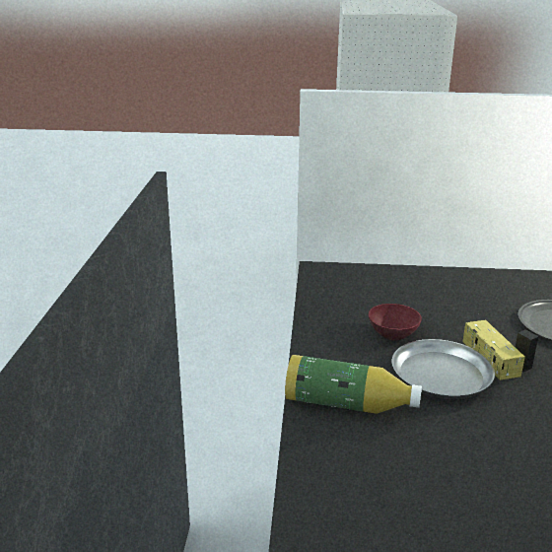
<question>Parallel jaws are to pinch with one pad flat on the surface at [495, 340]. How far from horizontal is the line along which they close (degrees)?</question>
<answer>90°.</answer>
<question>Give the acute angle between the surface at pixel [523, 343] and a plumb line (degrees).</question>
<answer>0°.</answer>
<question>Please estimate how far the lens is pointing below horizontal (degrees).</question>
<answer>26°.</answer>
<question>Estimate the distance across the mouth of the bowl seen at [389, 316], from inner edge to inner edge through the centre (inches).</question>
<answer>3.3 inches.</answer>
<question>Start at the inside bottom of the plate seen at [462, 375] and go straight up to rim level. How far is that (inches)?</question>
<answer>0.6 inches.</answer>
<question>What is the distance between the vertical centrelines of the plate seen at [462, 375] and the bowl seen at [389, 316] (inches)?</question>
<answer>5.3 inches.</answer>
